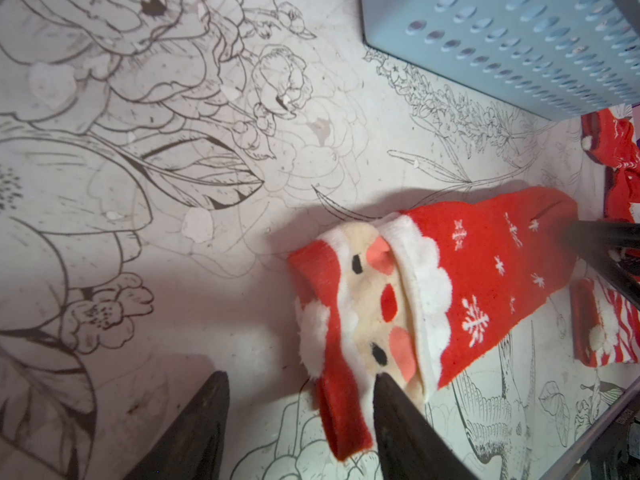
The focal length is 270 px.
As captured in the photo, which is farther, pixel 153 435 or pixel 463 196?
pixel 463 196

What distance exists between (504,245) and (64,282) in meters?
0.213

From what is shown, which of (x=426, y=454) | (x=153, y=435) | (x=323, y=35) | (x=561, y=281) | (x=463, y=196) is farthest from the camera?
(x=561, y=281)

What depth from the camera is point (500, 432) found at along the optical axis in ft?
0.642

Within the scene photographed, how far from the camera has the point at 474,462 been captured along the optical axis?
0.177 metres

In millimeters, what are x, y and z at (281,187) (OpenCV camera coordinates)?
(-17, -22, 116)

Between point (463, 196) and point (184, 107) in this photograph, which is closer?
point (184, 107)

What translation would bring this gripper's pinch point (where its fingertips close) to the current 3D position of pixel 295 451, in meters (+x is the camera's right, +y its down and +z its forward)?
(-0.004, 0.032, 0.015)

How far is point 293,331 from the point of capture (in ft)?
0.373

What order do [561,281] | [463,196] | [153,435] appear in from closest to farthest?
[153,435] → [463,196] → [561,281]

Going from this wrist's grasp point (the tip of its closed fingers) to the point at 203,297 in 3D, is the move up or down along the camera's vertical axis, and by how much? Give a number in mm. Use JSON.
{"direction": "up", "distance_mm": 30}

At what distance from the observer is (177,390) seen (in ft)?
0.291

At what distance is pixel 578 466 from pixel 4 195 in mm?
417

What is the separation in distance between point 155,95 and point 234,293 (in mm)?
72

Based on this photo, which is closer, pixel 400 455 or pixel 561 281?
pixel 400 455

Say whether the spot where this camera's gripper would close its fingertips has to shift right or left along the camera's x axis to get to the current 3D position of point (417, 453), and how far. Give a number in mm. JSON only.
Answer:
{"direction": "right", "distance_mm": 29}

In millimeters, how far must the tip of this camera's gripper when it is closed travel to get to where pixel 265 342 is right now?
22

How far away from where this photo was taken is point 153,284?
0.087m

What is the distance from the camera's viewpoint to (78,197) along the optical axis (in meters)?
0.077

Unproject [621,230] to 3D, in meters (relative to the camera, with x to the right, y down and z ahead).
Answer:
(0.204, -0.007, 0.197)

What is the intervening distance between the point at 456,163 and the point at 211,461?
20.1cm

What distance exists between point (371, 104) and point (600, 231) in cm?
19.1

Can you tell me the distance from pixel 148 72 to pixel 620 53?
9.99 inches

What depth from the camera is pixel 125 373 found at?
0.081 m

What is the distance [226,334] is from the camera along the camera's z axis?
99 millimetres

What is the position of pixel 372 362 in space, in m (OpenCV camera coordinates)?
(0.019, 0.043, 0.105)

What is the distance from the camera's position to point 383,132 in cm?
15.3
